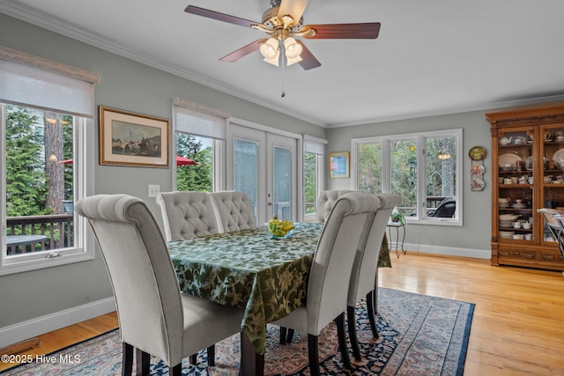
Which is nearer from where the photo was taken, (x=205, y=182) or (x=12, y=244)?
(x=12, y=244)

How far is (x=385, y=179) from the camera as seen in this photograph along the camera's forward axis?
19.1ft

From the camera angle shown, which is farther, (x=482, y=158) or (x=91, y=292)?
(x=482, y=158)

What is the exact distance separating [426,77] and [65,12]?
11.4ft

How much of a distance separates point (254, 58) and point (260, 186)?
1946mm

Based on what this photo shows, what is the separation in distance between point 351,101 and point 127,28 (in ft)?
10.2

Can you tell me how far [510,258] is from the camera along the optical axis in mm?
4492

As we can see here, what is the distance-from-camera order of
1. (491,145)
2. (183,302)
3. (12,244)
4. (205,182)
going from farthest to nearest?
(491,145) > (205,182) > (12,244) > (183,302)

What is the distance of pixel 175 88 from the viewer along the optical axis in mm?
3455

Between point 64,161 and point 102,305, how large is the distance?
1269 millimetres

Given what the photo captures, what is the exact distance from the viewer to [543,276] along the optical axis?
13.2ft

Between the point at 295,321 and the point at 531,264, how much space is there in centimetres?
419

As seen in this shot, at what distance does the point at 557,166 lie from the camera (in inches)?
170

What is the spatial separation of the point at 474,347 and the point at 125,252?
7.75ft

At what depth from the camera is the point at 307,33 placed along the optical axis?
204 centimetres

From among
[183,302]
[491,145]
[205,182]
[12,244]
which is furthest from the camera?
[491,145]

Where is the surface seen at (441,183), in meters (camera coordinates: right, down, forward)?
(2.63, -0.07, 5.36)

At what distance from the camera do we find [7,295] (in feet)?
7.47

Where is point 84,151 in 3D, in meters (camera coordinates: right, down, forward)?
(-1.65, -0.31, 2.70)

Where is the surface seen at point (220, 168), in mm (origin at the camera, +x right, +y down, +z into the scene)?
(-761, -241, 4027)

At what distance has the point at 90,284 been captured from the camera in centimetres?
275

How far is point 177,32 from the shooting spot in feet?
8.68

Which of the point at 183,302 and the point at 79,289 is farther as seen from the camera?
the point at 79,289
